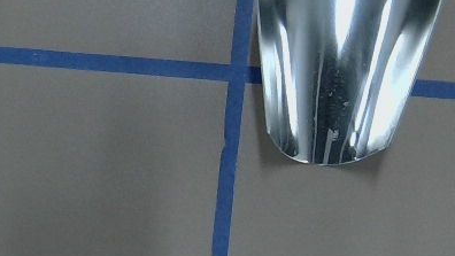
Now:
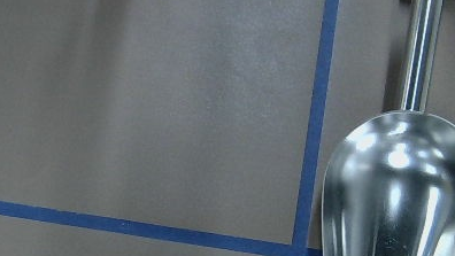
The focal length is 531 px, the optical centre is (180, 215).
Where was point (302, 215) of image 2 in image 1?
[242, 29]
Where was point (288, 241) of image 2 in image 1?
[227, 60]
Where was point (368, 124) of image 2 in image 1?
out of view
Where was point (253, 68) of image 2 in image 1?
out of view
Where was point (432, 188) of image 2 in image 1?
out of view
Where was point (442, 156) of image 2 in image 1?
out of view
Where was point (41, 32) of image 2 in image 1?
out of view
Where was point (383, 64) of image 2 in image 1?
out of view
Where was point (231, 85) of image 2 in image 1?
out of view
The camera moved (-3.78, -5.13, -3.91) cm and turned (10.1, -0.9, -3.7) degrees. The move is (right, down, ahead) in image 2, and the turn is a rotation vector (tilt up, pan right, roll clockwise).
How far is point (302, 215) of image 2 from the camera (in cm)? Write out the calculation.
In image 1: (242, 29)
Lens distortion: small
Without the rotation = (242, 29) rotated by (-10.1, 0.9, 3.7) degrees = (256, 133)
Parallax in y = 133 - 215 = -82 px
Pixels from centre = 133 - 215 = -82 px
Depth = (focal length · move down - pixels from centre · move ahead) / parallax = (531 · (-5.13) - (-82) · (-3.91)) / (-82) = (-2724.03 - 320.62) / (-82) = -3044.65 / (-82) = 37.1 cm
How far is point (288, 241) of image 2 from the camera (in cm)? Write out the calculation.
In image 1: (227, 60)
Lens distortion: small
Without the rotation = (227, 60) rotated by (-10.1, 0.9, 3.7) degrees = (240, 161)
Parallax in y = 161 - 241 = -80 px
Pixels from centre = 161 - 215 = -54 px
Depth = (focal length · move down - pixels from centre · move ahead) / parallax = (531 · (-5.13) - (-54) · (-3.91)) / (-80) = (-2724.03 - 211.14) / (-80) = -2935.17 / (-80) = 36.7 cm
